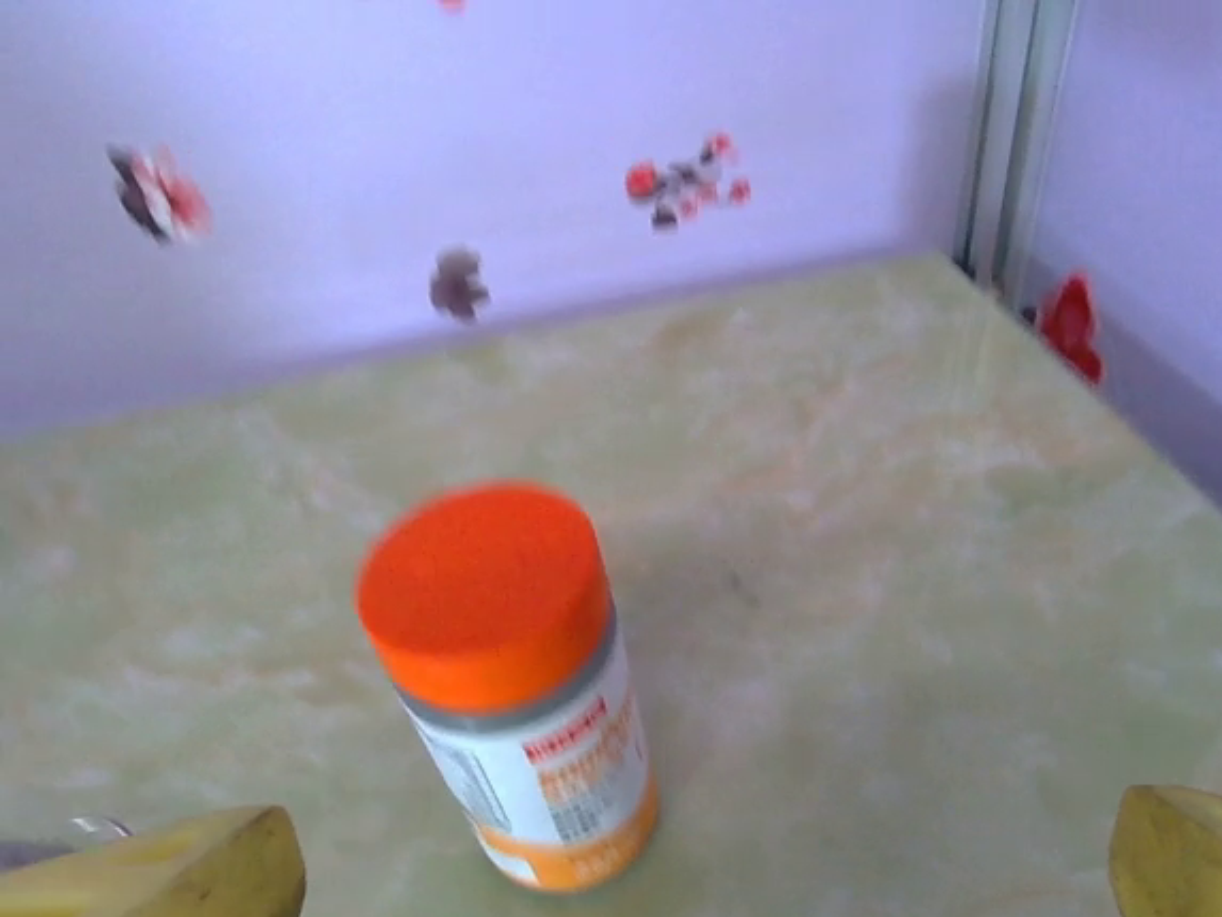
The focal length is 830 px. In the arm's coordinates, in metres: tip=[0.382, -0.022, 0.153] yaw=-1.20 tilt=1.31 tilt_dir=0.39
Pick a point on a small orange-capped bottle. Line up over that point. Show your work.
Small orange-capped bottle: pixel (515, 683)
Where the gripper would land: below the image
Offset right in the image ≈ -0.040 m
Offset up in the image ≈ 0.057 m
Image right, in the arm's axes = (cos(yaw), sin(yaw)) = (cos(-1.20), sin(-1.20)) = (0.362, -0.932)
Image up, in the arm's axes = (-sin(yaw), cos(yaw)) = (0.932, 0.362)
Move = offset right × image right + offset up × image up = -0.040 × (0.362, -0.932) + 0.057 × (0.932, 0.362) = (0.039, 0.058) m
Target = tip + move = (0.382, -0.022) + (0.039, 0.058) = (0.421, 0.036) m
Distance to move = √(0.039² + 0.058²) = 0.070 m
Lined up already (within 0.02 m)? 0.070 ≥ 0.02, so no
